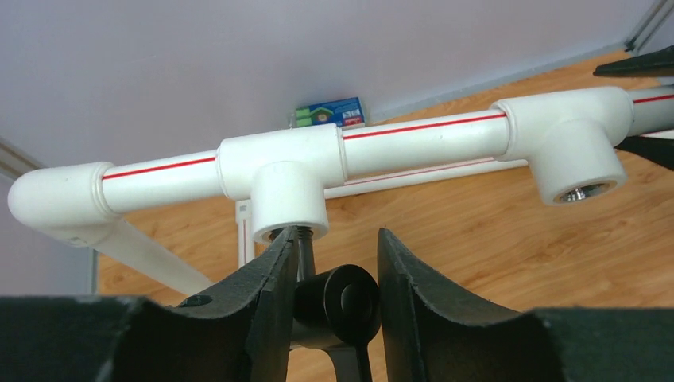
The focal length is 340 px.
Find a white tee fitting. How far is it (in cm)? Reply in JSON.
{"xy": [290, 187], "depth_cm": 16.3}
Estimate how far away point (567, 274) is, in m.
0.516
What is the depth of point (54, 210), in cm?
16.6
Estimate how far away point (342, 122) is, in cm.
58.8
